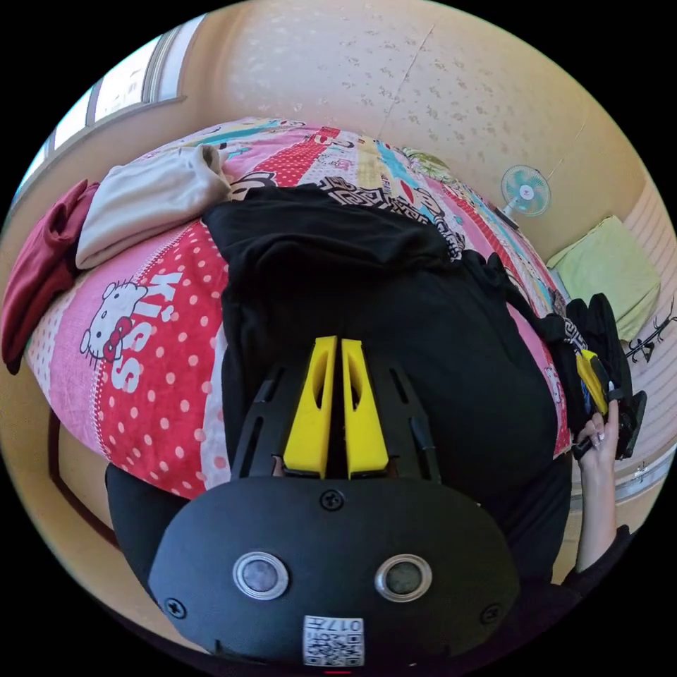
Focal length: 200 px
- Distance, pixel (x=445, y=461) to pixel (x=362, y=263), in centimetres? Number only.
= 21.5
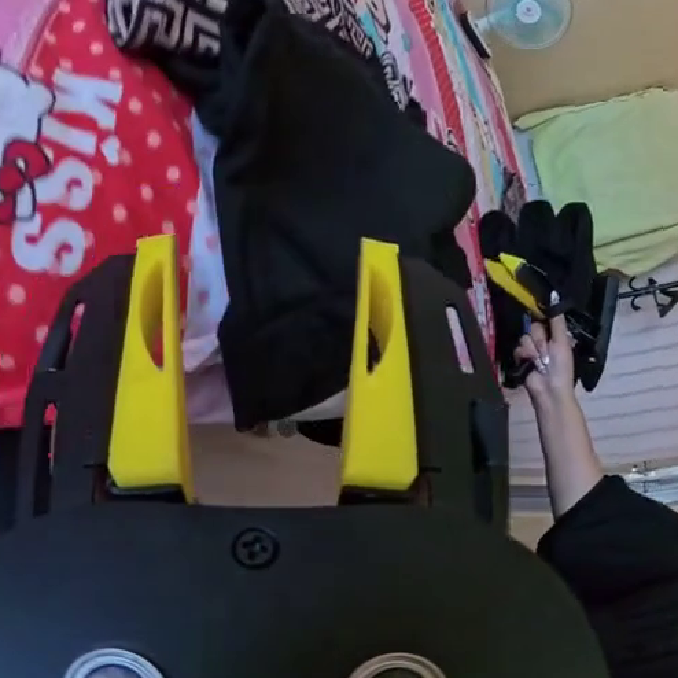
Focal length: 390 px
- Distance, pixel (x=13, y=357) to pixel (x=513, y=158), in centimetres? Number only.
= 163.4
